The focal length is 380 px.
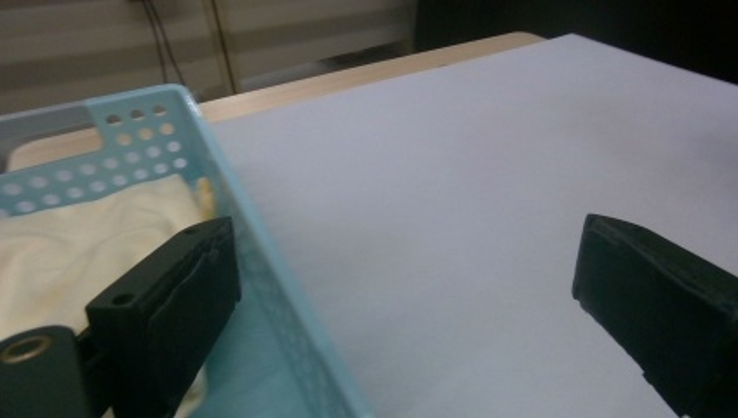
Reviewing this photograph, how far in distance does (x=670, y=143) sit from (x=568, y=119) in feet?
0.330

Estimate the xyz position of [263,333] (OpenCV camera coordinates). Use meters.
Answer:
(-0.061, 0.072, 0.217)

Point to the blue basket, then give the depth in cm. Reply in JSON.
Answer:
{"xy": [261, 262], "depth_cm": 16.9}

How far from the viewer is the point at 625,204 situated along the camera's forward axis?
314 millimetres

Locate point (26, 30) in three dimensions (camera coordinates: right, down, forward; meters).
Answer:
(-0.953, -0.497, 1.046)

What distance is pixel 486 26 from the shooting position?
1.440 meters

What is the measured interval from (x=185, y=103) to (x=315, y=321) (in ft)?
0.677

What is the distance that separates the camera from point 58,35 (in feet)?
3.560

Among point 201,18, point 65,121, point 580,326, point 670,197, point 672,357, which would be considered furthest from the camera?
point 201,18

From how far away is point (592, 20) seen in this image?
106.5 cm

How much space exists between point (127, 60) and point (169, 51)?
13.1 cm

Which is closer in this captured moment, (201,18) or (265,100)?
(265,100)

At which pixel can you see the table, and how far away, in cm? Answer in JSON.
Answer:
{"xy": [453, 190], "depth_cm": 32.4}

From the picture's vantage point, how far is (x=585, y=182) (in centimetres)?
33.6

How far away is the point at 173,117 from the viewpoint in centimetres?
28.6

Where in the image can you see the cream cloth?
(79,242)

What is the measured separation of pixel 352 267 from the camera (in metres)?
0.260

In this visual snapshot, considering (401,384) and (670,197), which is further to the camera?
(670,197)

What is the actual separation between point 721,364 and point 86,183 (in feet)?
1.149

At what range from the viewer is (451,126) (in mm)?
405
